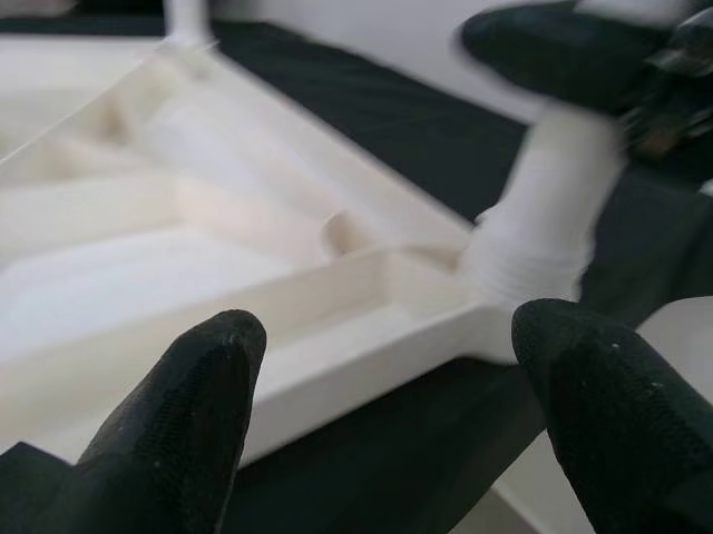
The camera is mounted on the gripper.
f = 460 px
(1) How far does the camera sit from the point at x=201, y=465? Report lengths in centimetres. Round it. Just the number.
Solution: 7
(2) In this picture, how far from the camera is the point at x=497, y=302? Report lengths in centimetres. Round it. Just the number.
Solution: 22
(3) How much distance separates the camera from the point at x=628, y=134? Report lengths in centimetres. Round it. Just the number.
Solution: 15
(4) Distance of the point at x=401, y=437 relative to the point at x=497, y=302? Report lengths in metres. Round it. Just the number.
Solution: 0.08
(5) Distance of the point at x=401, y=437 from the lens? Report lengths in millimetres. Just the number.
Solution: 190
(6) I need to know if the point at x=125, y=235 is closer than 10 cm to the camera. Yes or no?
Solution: no
